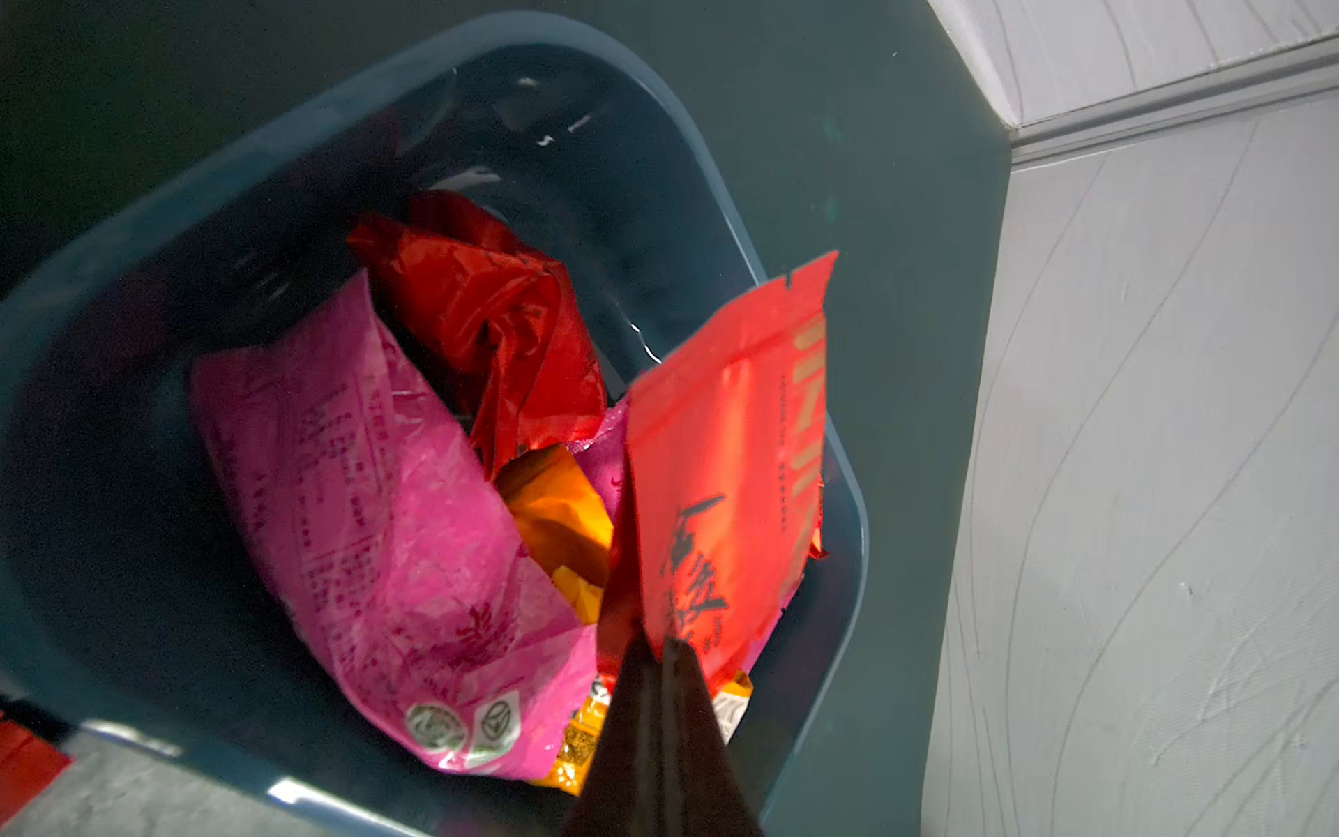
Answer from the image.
Q1. the depth at the pink sachet at (x=439, y=626)? Report lengths in inches.
A1. About 4.3 inches.

Q2. I'm curious how long the pink sachet at (x=439, y=626) is. Report lengths in inches.
A2. About 4.6 inches.

